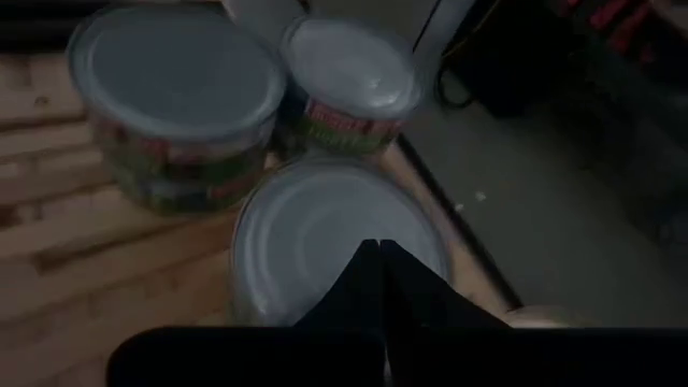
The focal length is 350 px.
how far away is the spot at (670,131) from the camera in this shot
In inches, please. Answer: 70.5 in or so.
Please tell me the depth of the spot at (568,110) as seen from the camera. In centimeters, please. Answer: I'd estimate 205.2 cm.
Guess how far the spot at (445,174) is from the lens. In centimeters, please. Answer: It's roughly 152.5 cm from the lens.
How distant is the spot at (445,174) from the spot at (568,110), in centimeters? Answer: I'd say 111.0 cm.
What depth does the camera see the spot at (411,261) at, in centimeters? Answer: 8.8 cm, roughly.
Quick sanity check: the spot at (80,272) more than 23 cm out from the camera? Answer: No.
